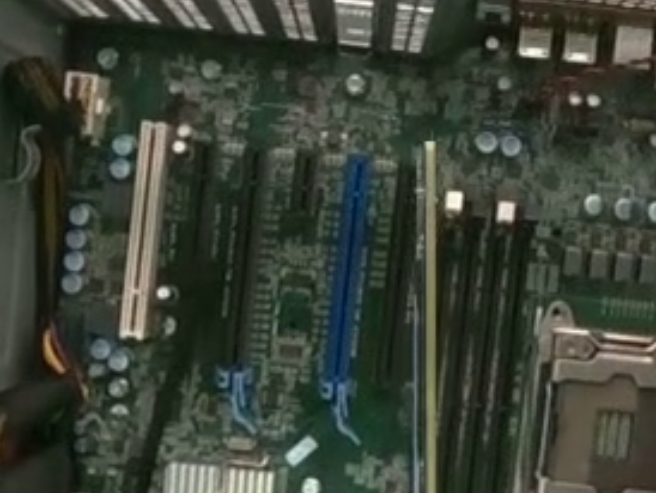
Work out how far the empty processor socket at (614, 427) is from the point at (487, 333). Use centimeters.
Somewhere around 6.5 cm.
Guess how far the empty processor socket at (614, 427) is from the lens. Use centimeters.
Looks like 38.0 cm.
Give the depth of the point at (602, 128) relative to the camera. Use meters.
The point at (602, 128) sits about 0.383 m away.
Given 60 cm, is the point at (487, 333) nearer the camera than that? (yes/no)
Yes
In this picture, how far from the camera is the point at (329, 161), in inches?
Around 15.2 in.
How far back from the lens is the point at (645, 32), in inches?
13.9 in, roughly.
